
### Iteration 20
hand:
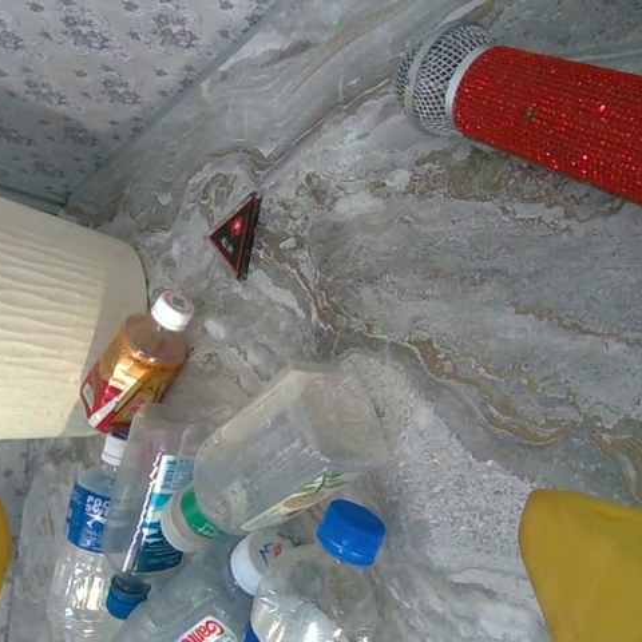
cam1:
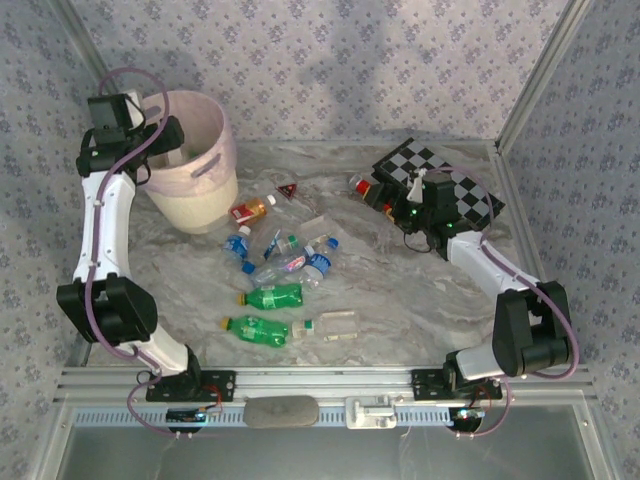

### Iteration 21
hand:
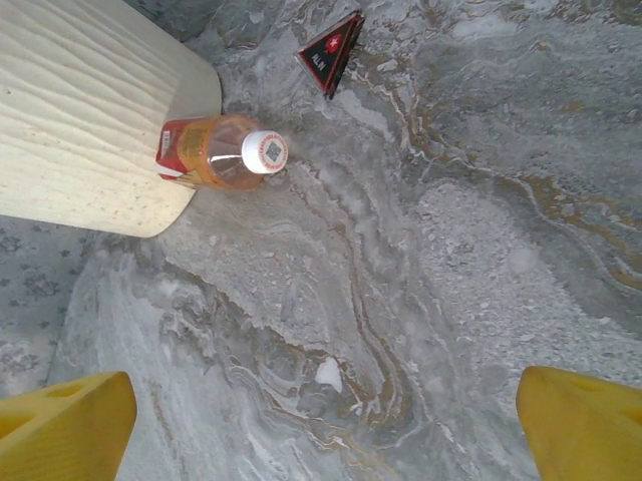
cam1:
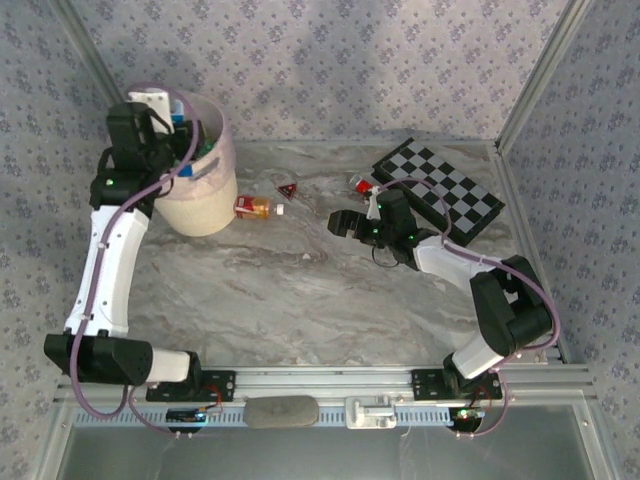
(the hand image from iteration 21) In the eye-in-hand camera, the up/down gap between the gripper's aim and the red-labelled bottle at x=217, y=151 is 1.0 cm up.

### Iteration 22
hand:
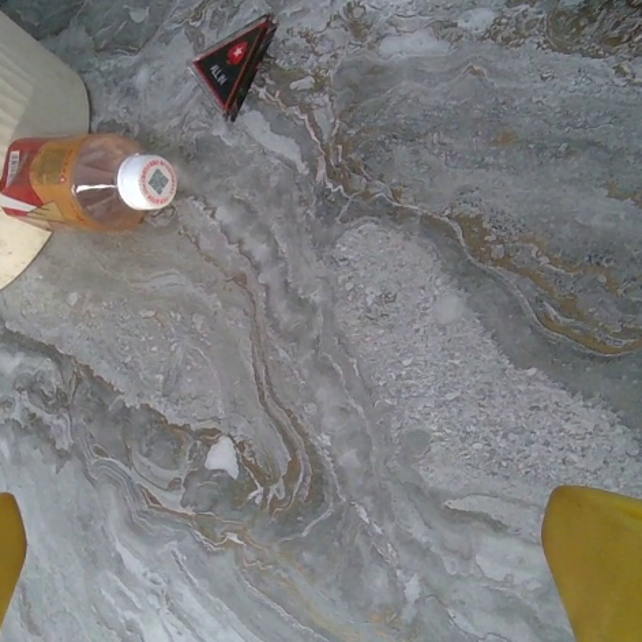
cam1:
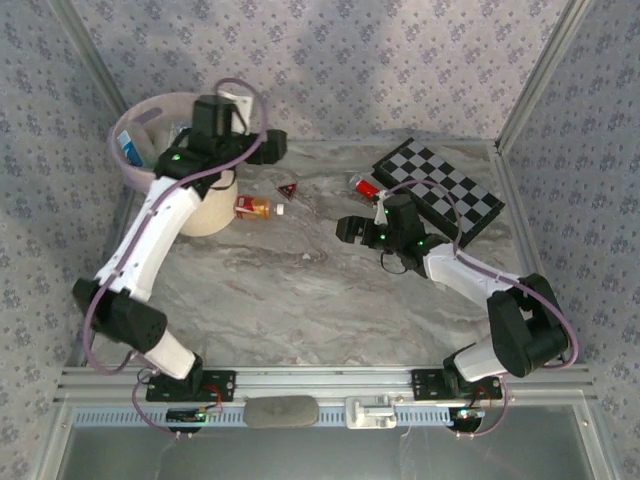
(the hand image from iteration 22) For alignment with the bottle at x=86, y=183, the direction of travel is left.
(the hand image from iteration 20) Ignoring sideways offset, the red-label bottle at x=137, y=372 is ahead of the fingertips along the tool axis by 28.7 cm.
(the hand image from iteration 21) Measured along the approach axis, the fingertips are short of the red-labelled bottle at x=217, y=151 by 21.8 cm.
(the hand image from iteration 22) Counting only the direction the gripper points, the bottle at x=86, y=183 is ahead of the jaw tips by 23.7 cm.
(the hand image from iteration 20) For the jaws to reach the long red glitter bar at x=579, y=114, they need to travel 11.7 cm to the right, 6.0 cm up and 13.4 cm forward.
